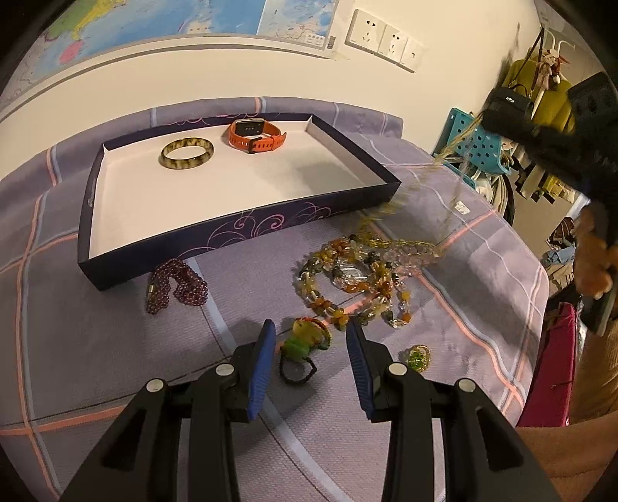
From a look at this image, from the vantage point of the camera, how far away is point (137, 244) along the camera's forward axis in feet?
0.371

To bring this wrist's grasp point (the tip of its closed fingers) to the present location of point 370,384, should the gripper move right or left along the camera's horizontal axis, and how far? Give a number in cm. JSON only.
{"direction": "right", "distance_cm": 2.1}

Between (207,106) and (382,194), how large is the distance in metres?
0.281

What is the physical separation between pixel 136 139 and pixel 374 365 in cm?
31.3

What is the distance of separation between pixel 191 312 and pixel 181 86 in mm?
327

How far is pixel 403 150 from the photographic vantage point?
0.414 metres

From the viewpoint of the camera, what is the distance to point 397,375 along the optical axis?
7.3cm

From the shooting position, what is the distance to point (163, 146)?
216mm

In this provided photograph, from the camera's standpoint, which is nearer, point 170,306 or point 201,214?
point 170,306

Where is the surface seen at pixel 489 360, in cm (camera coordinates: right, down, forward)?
(15.7, 8.2, 15.0)

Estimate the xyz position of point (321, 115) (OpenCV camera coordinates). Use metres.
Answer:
(0.023, -0.291, 0.388)

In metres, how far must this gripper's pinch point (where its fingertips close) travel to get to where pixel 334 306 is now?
0.028

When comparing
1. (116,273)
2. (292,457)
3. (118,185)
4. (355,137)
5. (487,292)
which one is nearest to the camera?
(292,457)

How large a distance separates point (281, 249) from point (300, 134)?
0.766 feet

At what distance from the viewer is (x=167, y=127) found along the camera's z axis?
0.209 metres

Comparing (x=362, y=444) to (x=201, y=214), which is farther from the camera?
(x=201, y=214)

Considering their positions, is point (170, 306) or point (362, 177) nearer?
point (170, 306)

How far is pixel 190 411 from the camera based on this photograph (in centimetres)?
6.3

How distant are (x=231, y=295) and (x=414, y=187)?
11.48 inches

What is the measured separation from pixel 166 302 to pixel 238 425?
0.083 m

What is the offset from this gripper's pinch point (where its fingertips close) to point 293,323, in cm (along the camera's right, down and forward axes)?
(-0.9, -0.2, 0.3)

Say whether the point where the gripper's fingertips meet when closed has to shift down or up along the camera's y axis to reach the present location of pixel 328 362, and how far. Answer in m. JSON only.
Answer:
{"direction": "down", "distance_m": 0.021}

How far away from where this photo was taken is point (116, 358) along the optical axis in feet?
0.312

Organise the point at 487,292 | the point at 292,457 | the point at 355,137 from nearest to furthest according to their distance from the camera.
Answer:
the point at 292,457
the point at 487,292
the point at 355,137

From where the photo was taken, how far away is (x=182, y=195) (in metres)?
0.183

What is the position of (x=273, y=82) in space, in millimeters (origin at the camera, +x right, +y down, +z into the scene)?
(-61, -313, 308)

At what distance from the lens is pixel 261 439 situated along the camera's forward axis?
9.5 centimetres
